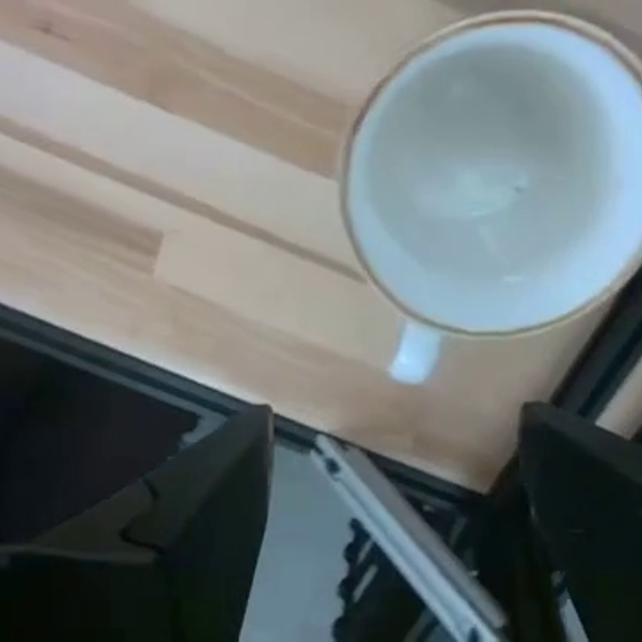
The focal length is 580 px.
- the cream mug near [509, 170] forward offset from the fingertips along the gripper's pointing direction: 0.19 meters.
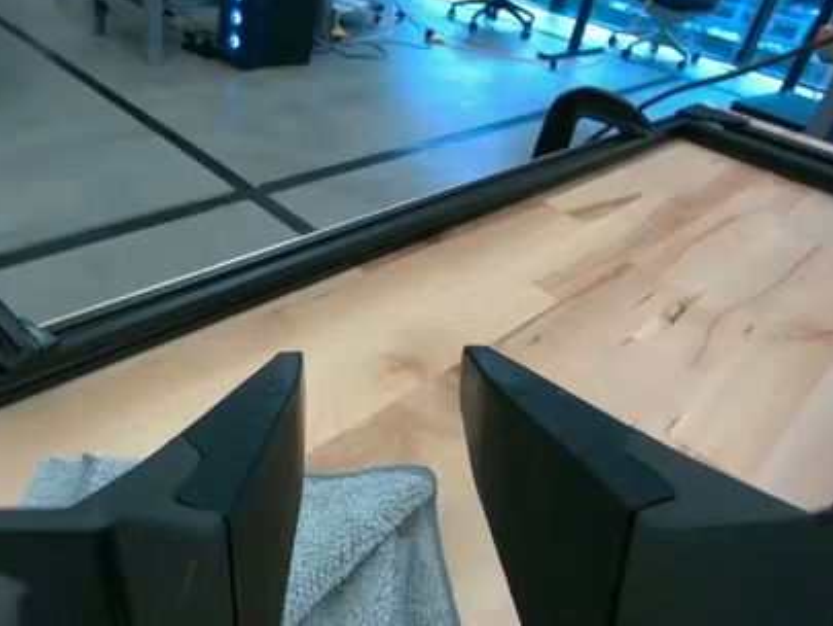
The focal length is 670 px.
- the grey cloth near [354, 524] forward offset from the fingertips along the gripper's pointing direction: 0.09 meters.
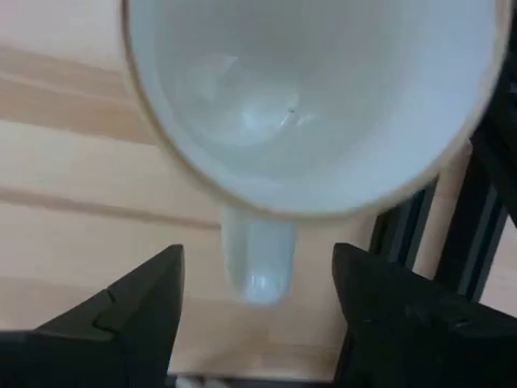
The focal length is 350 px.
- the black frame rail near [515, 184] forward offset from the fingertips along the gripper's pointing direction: 0.04 meters.
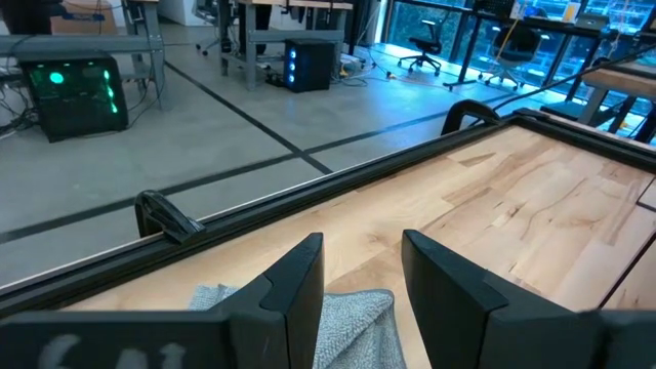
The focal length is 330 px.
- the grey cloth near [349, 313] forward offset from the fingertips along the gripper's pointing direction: 0.10 meters.
